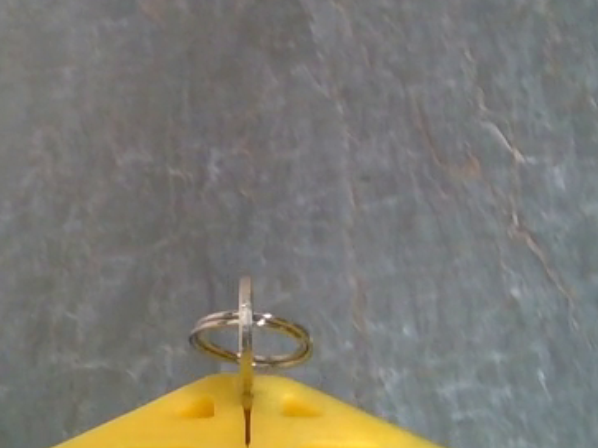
What's the camera depth reading for the point at column 330, row 56?
A) 84.9 inches B) 17.8 inches C) 8.2 inches D) 38.9 inches
=> B)
How far away from the viewer does the point at column 532, row 208 sit?
A) 28.5 inches B) 14.5 inches
=> B)
distance camera the point at column 76, row 40
A) 13.4 inches B) 32.7 inches C) 20.9 inches D) 51.2 inches
=> C)
What's the 3D distance the point at column 532, row 208 to the point at column 70, row 340?
A) 5.6 inches B) 3.9 inches C) 7.9 inches D) 11.2 inches
=> D)
How far away from the viewer does the point at column 399, row 84 sit?
A) 10.9 inches B) 25.9 inches C) 16.8 inches
=> C)
The point at column 521, row 73 — depth?
A) 1.8 inches B) 3.7 inches C) 7.7 inches D) 16.1 inches
=> D)
